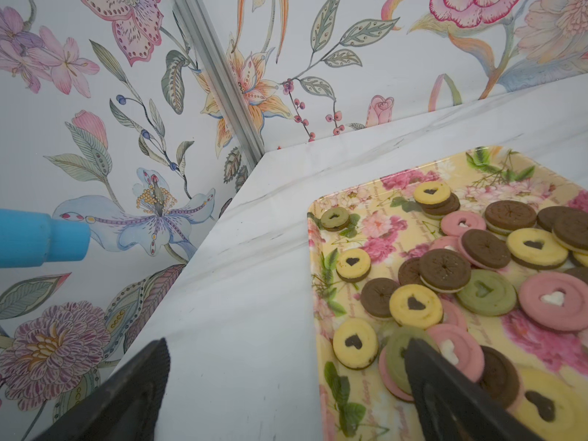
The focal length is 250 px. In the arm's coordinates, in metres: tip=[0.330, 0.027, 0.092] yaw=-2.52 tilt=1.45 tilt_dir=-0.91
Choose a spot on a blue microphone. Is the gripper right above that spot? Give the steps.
Blue microphone: at (7, 236)
Going straight down, the gripper lands at: (332, 425)
Error right in the picture ~ -0.154 m
Error up in the picture ~ 0.063 m
Picture right, in the arm's axes = (cos(yaw), sin(yaw)) = (cos(-2.52), sin(-2.52)) = (-0.813, -0.582)
Picture up, in the arm's axes = (-sin(yaw), cos(yaw)) = (0.582, -0.813)
Move = error right * picture right + error up * picture up = -0.154 * (-0.813, -0.582) + 0.063 * (0.582, -0.813) = (0.162, 0.038) m
Goal = tip + move = (0.330, 0.027) + (0.162, 0.038) = (0.492, 0.065) m
Length of the move = sqrt(0.162**2 + 0.038**2) = 0.166 m
Lined up (within 0.02 m)? 0.166 >= 0.02, so no
